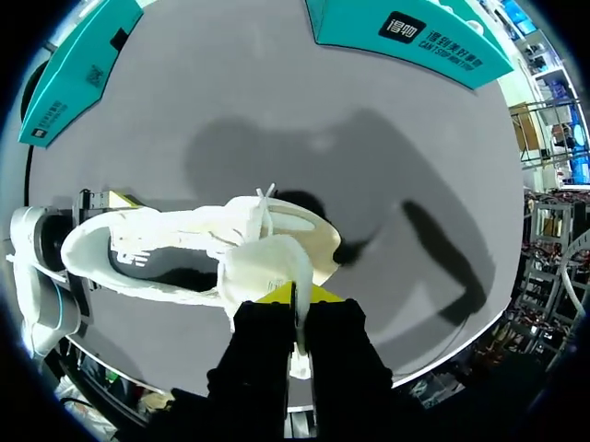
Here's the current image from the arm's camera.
What's the depth to the surface at column 387, row 74? Approx. 21.3cm
am i right that the surface at column 433, row 308 is further from camera than the surface at column 320, row 106 Yes
What is the distance between the surface at column 351, row 168 and the surface at column 387, row 74, measured point to point? Approx. 16.9cm
What's the distance to the surface at column 190, row 218 from the camera position? Approx. 19.4cm
Can you tell how far the surface at column 351, row 168 is from the camera? Approx. 21.5cm
Measure the surface at column 146, row 178 to the surface at column 320, row 106, straight line. Approx. 23.7cm
How far does the camera sit from the surface at column 146, row 178? Approx. 19.2cm
Checking: how far is the surface at column 155, row 99 from my camera right now? Approx. 18.6cm
